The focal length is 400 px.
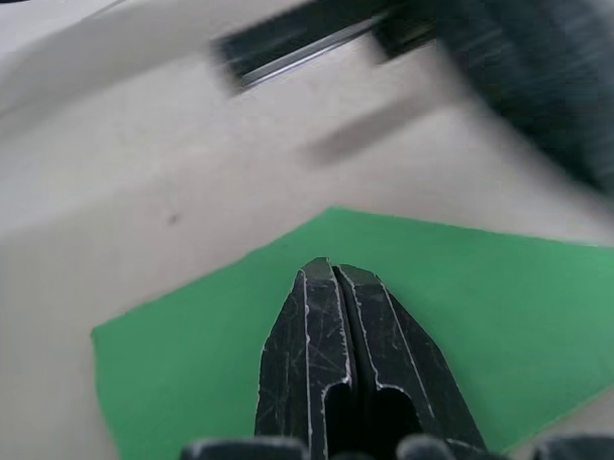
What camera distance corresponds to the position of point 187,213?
0.131 meters

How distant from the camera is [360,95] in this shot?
0.456 feet

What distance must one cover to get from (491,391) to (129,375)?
3.38 inches

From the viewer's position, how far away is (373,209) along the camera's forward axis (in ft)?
0.388

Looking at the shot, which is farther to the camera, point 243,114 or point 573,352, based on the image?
point 243,114

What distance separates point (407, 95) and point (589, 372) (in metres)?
0.095

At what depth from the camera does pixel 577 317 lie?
0.090 metres

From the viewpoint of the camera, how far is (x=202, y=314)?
0.108 metres

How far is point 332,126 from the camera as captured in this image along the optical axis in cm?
13.7

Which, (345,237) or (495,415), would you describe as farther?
(345,237)

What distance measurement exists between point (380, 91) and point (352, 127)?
17 mm

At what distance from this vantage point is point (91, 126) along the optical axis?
166mm

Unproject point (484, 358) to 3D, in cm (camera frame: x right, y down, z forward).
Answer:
(4.0, 2.9, 8.8)

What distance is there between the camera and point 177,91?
0.164 m

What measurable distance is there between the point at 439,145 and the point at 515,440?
8.2 centimetres

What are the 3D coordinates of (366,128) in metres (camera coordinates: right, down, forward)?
(0.020, -0.034, 0.133)

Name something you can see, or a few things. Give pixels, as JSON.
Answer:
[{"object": "green sheet", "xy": [187, 360]}]

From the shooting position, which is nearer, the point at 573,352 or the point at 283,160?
the point at 573,352
